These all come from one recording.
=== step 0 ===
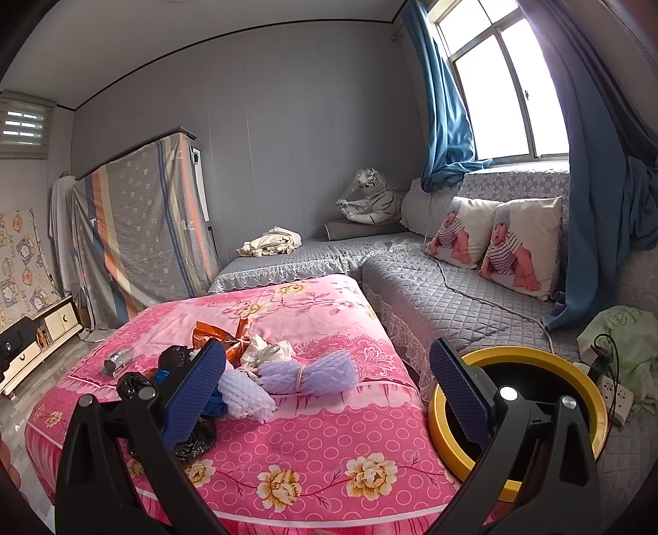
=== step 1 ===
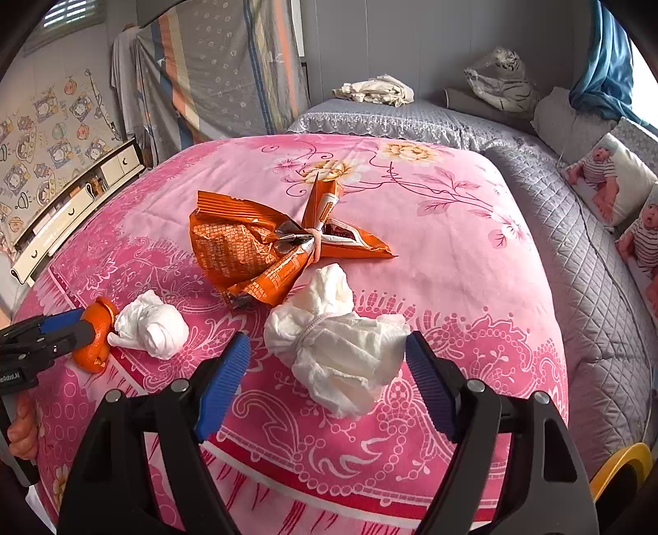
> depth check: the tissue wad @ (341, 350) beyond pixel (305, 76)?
No
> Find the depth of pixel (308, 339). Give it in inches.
About 5.0 inches from the camera.
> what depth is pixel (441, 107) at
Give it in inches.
53.7 inches.
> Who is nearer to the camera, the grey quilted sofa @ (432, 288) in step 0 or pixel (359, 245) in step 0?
The grey quilted sofa @ (432, 288) in step 0 is closer to the camera.
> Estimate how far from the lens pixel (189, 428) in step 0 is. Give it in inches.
2.7 inches.
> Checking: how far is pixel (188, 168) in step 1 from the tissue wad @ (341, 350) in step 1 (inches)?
18.1 inches or so.
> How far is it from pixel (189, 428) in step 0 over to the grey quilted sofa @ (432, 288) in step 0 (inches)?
Just about 36.2 inches.
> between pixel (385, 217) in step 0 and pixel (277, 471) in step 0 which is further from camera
The farther one is pixel (385, 217) in step 0.
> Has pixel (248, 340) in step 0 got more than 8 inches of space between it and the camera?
Yes
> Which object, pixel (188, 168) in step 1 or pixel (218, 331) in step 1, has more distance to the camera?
Looks like pixel (188, 168) in step 1.
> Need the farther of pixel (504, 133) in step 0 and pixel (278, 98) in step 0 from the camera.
Pixel (278, 98) in step 0 is further.
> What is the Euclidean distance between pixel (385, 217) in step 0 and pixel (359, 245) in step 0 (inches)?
Roughly 21.0 inches.
